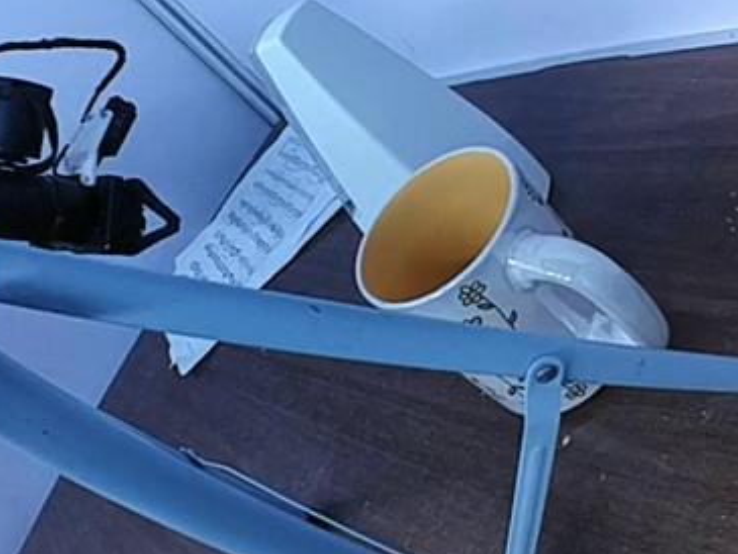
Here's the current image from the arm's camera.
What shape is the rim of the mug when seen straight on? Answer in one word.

Round

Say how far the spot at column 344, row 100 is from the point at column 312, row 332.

0.237 m.

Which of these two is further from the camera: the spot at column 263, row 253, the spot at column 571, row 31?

The spot at column 263, row 253.

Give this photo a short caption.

Flowered mug behind blue-grey bars

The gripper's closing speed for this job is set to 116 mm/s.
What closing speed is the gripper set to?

The gripper's closing speed is set to 116 mm/s.

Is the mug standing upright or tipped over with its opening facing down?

The mug is standing upright with its opening facing up.

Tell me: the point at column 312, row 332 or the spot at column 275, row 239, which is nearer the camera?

The point at column 312, row 332.

